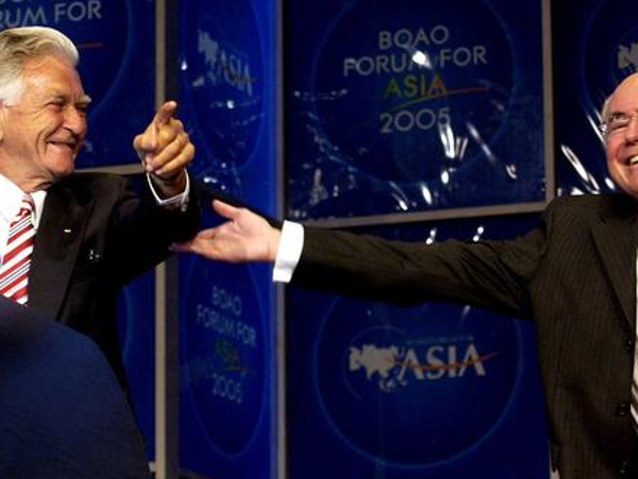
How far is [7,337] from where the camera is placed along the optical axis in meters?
2.67

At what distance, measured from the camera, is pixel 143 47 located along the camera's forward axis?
697cm

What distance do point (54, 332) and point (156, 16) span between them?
4.20 metres

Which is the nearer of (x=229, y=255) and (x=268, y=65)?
(x=229, y=255)

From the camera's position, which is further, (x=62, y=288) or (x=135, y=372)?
(x=135, y=372)

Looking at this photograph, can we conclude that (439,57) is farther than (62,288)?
Yes

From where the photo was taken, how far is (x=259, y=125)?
302 inches

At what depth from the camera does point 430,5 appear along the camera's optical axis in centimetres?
773

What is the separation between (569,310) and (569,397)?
0.58 ft

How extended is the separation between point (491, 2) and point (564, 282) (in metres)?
3.59

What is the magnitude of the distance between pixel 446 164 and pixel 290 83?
0.69 m

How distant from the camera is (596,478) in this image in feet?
13.3

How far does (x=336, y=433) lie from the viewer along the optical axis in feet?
24.8

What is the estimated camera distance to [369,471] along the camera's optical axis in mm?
7482

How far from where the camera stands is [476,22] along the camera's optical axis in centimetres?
766

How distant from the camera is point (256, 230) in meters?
4.12

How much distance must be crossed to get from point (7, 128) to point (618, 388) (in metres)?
1.29

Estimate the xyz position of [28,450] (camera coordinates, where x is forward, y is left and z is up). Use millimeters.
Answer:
(2620, 364, -264)

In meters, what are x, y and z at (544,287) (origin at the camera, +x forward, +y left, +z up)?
(4.22, -0.45, -0.10)

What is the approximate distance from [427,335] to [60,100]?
11.8 feet

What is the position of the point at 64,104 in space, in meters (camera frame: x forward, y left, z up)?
(4.13, 0.50, 0.26)
